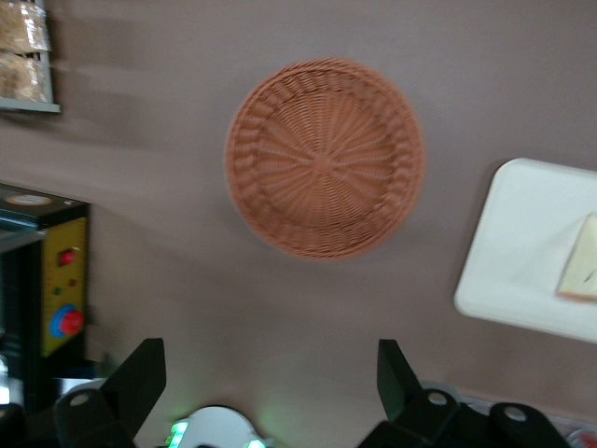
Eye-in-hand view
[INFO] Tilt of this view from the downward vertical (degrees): 15°
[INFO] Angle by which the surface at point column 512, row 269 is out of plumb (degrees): 89°
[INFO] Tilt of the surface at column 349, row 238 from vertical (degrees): 43°
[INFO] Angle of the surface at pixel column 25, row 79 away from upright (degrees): 80°
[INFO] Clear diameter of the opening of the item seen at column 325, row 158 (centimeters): 27.6 centimetres
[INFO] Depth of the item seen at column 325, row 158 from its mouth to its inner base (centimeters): 4.6 centimetres
